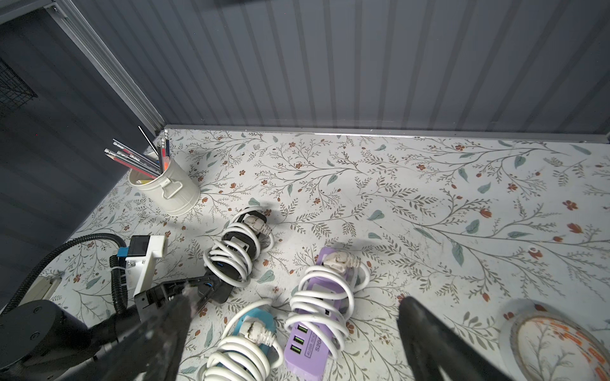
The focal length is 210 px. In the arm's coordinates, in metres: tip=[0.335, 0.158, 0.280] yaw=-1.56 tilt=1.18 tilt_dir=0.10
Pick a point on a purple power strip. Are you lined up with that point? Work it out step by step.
Purple power strip: at (307, 343)
Spot straight below the gripper: (333, 355)
Error right in the picture ≈ -0.029 m
Error up in the picture ≈ 0.010 m
Picture right, in the arm's axes = (cos(yaw), sin(yaw)) = (cos(-1.56), sin(-1.56)) = (0.011, -1.000)
Picture up, in the arm's axes = (-sin(yaw), cos(yaw)) = (1.000, 0.011)
Move = error right × picture right + error up × picture up = -0.029 × (0.011, -1.000) + 0.010 × (1.000, 0.011) = (0.010, 0.029) m
Target = tip + move = (0.335, 0.158) + (0.010, 0.029) = (0.345, 0.187) m
Distance to move = √(0.010² + 0.029²) = 0.031 m
Lined up (within 0.02 m)? 0.031 ≥ 0.02, so no
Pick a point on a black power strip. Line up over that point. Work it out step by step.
Black power strip: at (245, 238)
Spot straight below the gripper: (333, 355)
Error right in the picture ≈ -0.135 m
Error up in the picture ≈ 0.153 m
Picture right, in the arm's axes = (cos(yaw), sin(yaw)) = (cos(-1.56), sin(-1.56)) = (0.011, -1.000)
Picture up, in the arm's axes = (-sin(yaw), cos(yaw)) = (1.000, 0.011)
Move = error right × picture right + error up × picture up = -0.135 × (0.011, -1.000) + 0.153 × (1.000, 0.011) = (0.152, 0.137) m
Target = tip + move = (0.335, 0.158) + (0.152, 0.137) = (0.487, 0.295) m
Distance to move = √(0.152² + 0.137²) = 0.205 m
Lined up already (within 0.02 m)? 0.205 ≥ 0.02, so no
